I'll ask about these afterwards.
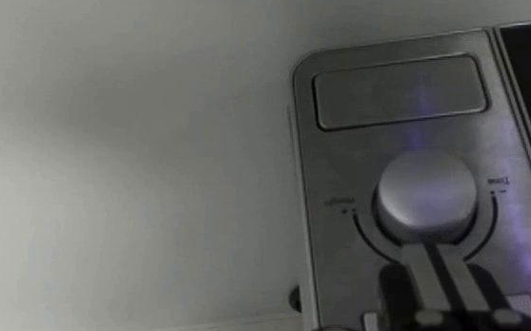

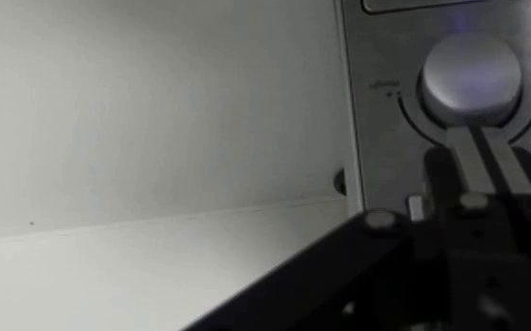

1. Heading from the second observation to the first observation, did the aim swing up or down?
Up
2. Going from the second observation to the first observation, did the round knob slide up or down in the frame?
Down
